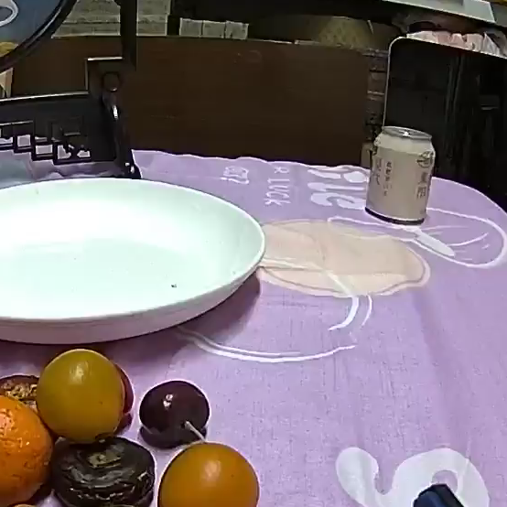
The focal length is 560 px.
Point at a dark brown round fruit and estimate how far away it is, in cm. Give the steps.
Position in the image: (102, 471)
Edges: (51, 480), (153, 468)
Size in pixels = sqrt((153 - 51)^2 + (480 - 468)^2) = 103 px
Physical size: about 4.0 cm
Distance from the camera = focal length * physical size / size in pixels = 560 * 4.0 / 103 = 21.7 cm
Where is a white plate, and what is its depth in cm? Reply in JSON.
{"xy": [92, 257], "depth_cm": 41.2}
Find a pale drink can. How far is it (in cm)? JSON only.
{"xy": [403, 157], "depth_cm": 49.9}
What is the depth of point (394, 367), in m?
0.31
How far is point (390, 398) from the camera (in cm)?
28.2
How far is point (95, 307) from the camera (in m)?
0.35
